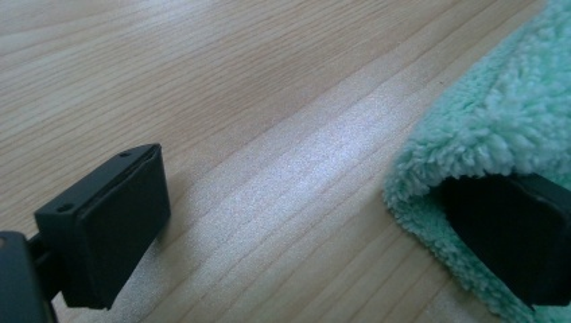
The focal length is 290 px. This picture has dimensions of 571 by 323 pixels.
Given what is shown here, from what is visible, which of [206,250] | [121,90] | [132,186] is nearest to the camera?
[132,186]

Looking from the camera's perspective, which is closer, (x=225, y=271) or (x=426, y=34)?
(x=225, y=271)

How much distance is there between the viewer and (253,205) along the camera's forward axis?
0.10 metres

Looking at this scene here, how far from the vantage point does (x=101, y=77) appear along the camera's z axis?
116 millimetres

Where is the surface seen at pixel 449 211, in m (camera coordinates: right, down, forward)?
(0.048, 0.015, 0.085)

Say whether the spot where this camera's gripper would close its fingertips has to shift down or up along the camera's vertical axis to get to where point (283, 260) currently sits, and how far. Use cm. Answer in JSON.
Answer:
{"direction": "down", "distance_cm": 2.4}

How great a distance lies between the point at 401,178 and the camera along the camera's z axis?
83 mm

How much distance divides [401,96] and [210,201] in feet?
0.27

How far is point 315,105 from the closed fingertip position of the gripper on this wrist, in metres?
0.03

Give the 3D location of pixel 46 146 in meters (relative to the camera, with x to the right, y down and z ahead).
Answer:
(-0.085, -0.005, 0.104)

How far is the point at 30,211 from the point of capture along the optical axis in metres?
0.09

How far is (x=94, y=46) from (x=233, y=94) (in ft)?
0.21

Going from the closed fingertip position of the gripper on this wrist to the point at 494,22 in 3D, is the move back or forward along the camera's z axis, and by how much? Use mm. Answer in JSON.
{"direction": "forward", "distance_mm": 21}

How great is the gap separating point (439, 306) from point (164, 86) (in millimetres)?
122

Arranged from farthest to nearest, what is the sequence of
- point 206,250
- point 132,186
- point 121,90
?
point 121,90, point 206,250, point 132,186

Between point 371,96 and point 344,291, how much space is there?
0.239ft

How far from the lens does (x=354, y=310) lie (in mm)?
85

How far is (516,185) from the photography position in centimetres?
6.5

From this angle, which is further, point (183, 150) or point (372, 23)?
point (372, 23)

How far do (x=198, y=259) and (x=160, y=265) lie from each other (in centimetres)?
1.1

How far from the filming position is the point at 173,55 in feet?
0.40

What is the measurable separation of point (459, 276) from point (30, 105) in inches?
6.30

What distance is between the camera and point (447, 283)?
0.09 metres

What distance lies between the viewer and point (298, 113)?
0.11 metres

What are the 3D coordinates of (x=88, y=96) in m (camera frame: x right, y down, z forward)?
(-0.076, -0.025, 0.112)

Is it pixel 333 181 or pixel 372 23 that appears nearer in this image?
pixel 333 181

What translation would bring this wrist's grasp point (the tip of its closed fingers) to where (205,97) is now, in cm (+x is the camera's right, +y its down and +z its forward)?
(-4.1, -3.1, 0.1)
